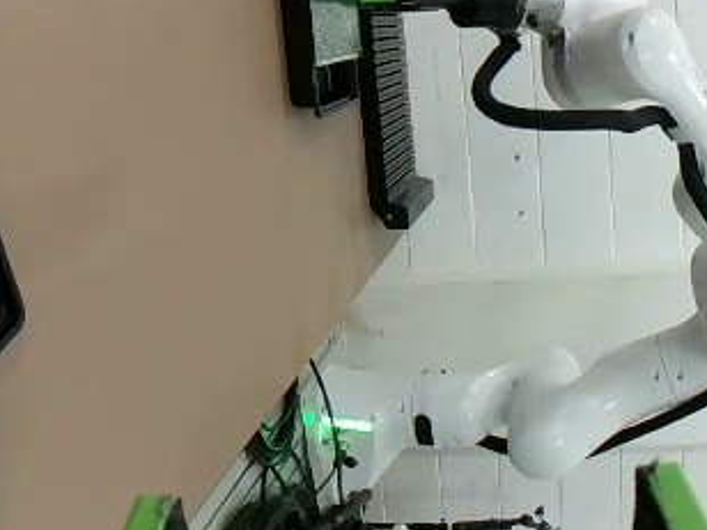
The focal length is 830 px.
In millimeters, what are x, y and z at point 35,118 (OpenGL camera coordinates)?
(-166, 74, -406)

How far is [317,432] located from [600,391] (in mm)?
405

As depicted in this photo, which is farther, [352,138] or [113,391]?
[352,138]

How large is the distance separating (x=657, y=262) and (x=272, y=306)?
65.55 inches

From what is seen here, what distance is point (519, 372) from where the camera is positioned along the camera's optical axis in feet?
3.952

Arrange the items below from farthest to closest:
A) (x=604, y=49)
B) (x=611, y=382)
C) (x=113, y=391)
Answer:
(x=611, y=382), (x=604, y=49), (x=113, y=391)

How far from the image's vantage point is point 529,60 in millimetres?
2120

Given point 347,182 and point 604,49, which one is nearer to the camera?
point 604,49

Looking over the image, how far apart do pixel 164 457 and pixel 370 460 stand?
720mm

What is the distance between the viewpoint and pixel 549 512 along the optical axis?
2.404 meters

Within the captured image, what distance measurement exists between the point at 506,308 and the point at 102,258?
1.882 metres

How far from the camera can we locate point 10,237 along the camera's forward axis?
1.272 feet

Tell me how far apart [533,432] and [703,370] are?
252mm

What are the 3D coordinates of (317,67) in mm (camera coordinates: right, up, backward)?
(-35, 186, -770)

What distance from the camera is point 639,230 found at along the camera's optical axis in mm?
2125

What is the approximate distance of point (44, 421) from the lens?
16.06 inches

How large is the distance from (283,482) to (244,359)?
1.470ft

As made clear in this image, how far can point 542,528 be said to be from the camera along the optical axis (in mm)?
2233

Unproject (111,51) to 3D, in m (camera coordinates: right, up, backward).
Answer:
(-0.148, 0.127, -0.477)

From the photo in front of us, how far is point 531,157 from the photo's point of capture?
7.128 feet

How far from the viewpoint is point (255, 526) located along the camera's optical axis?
966 millimetres

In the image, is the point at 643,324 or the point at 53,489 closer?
the point at 53,489

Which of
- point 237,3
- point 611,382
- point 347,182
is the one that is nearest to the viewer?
point 237,3
